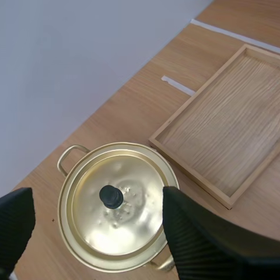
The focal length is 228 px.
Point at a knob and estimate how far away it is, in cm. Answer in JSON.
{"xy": [111, 196], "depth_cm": 27.4}
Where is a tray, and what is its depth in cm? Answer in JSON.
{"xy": [234, 122], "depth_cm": 36.8}
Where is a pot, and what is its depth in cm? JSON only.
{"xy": [75, 224], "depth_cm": 30.4}
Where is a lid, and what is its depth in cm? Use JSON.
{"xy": [129, 222], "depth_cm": 28.1}
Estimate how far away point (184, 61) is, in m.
0.47
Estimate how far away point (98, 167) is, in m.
0.33
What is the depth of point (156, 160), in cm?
30.6
